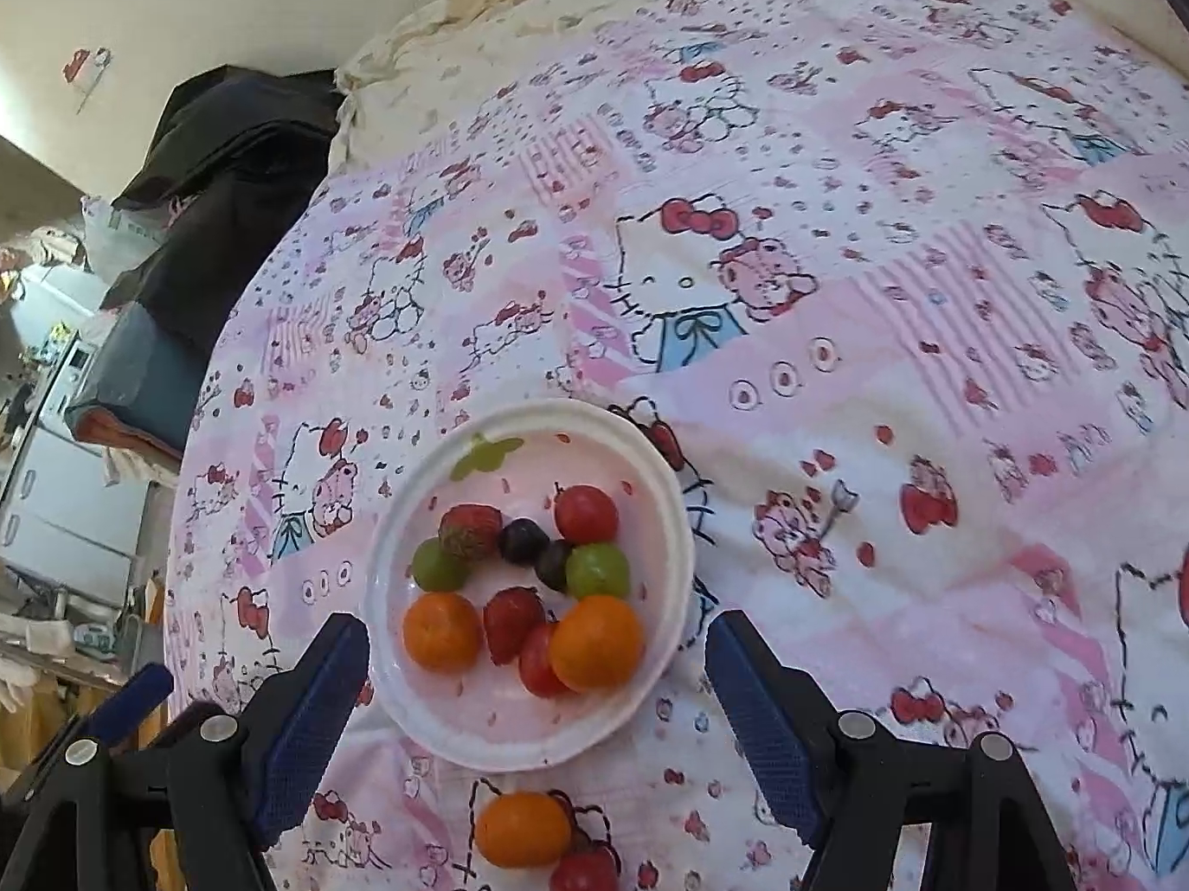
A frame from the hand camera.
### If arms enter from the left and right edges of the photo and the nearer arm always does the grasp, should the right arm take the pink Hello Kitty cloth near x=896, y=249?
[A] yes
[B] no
[A] yes

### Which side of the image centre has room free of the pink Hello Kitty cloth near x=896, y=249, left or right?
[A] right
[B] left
[B] left

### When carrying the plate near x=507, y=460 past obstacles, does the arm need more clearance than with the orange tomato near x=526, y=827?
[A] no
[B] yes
[B] yes

